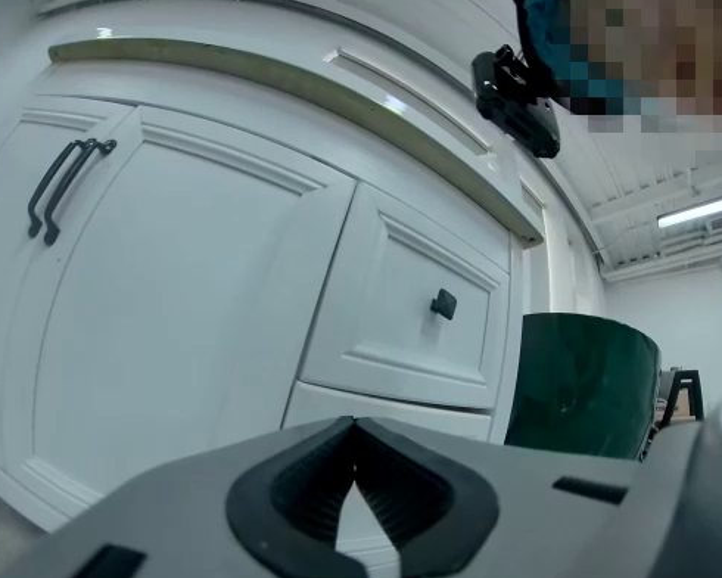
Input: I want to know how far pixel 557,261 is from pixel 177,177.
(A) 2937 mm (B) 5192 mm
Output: A
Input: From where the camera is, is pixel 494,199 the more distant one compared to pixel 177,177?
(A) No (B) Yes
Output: B
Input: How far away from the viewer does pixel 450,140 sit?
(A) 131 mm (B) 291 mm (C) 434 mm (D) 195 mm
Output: B
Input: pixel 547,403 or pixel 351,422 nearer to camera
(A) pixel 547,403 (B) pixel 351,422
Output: B
